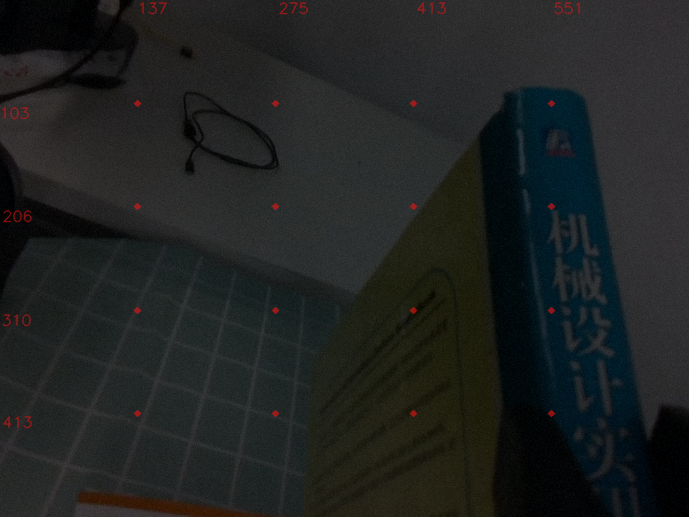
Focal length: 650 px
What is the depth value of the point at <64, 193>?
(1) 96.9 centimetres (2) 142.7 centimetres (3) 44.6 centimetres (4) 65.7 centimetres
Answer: (4) 65.7 centimetres
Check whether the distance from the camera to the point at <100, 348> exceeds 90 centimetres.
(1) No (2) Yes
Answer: (1) No
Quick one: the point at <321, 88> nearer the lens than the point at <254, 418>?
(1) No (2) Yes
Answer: (1) No
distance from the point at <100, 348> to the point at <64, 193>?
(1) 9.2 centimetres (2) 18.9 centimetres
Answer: (2) 18.9 centimetres
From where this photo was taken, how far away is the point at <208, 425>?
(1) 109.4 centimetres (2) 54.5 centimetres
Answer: (2) 54.5 centimetres
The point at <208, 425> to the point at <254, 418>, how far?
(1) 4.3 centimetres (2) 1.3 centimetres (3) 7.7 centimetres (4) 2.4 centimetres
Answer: (1) 4.3 centimetres
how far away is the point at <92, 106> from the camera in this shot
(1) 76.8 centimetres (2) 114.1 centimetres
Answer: (1) 76.8 centimetres
